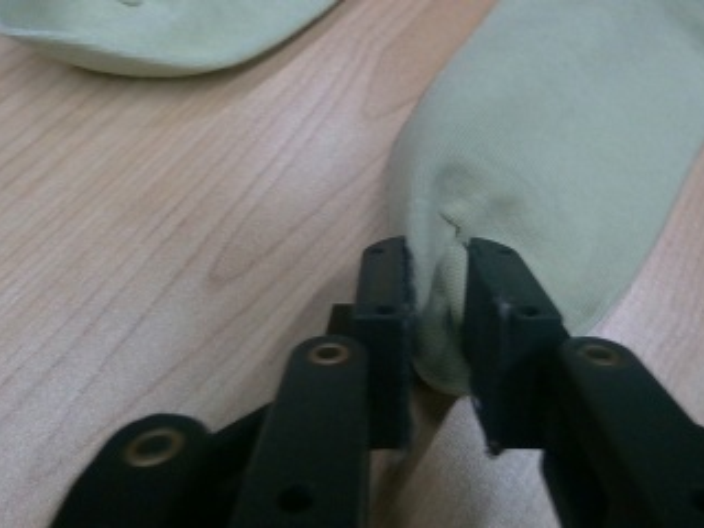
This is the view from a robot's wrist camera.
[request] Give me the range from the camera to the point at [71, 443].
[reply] 10.0 cm, roughly.
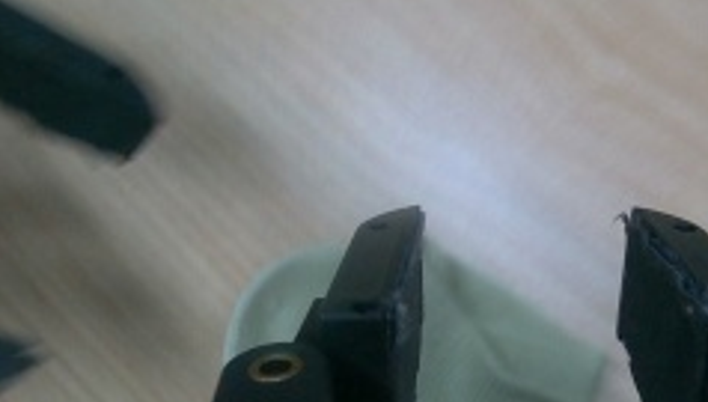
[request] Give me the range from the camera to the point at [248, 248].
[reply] 19.0 cm, roughly.
